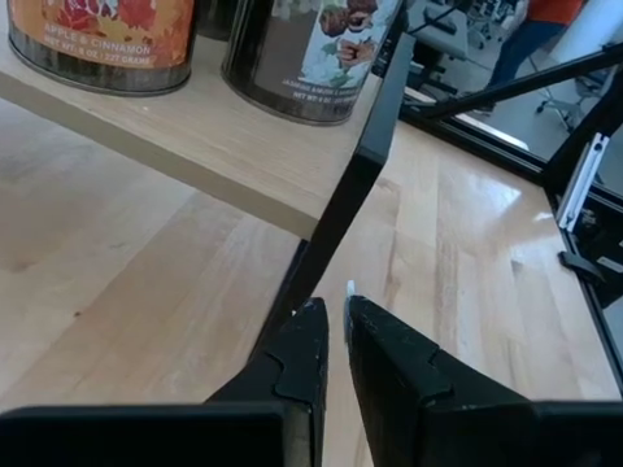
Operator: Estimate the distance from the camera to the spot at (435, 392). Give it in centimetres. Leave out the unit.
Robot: 6.0
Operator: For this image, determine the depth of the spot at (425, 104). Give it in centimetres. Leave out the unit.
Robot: 66.7
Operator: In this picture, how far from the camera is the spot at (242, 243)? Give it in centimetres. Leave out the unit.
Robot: 34.5
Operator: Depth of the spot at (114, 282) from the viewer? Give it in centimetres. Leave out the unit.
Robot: 27.3
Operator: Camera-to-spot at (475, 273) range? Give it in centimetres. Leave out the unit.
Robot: 43.9
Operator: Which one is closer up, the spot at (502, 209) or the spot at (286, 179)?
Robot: spot at (286, 179)
